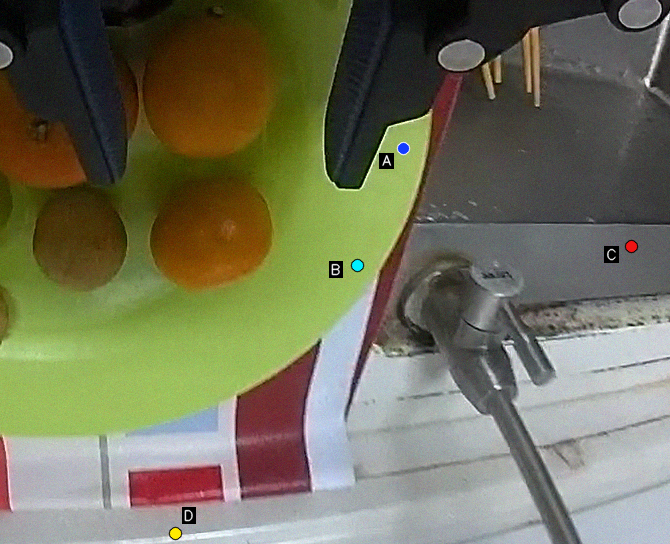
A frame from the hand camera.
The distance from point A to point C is 17.7 cm.
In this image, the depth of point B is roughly 19.7 cm.
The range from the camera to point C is 29.1 cm.
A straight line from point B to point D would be 14.3 cm long.
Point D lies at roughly 24.2 cm from the camera.
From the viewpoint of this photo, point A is 17.4 cm away.
